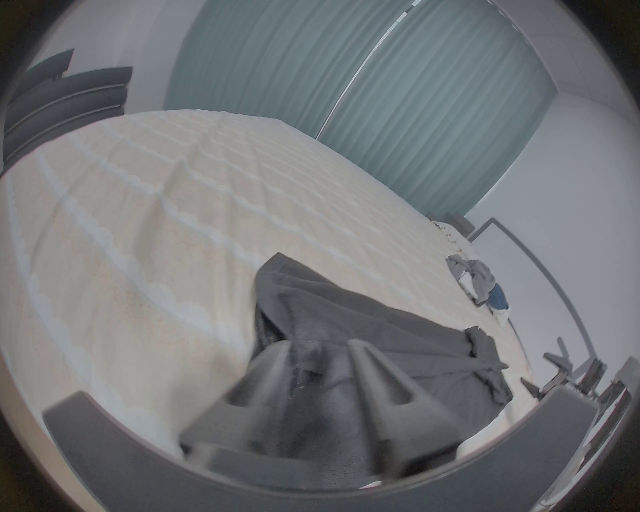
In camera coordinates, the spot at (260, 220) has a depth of 0.203 meters.
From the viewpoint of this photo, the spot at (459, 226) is 1.465 meters away.
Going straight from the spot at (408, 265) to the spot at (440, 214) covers 1.715 meters.
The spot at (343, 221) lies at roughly 0.321 meters from the camera.
